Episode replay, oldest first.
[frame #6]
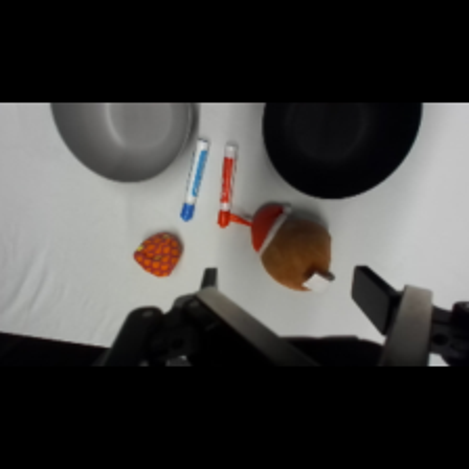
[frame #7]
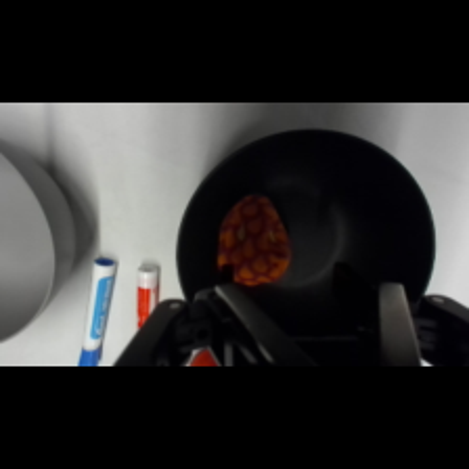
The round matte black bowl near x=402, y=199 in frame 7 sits 17 cm from the camera.
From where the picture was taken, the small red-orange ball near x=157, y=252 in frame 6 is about 39 cm away.
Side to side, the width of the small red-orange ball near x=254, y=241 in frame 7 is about 6 cm.
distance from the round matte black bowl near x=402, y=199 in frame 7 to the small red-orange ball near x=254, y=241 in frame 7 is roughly 11 cm
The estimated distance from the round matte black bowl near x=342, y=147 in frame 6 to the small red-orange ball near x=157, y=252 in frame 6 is 31 cm.
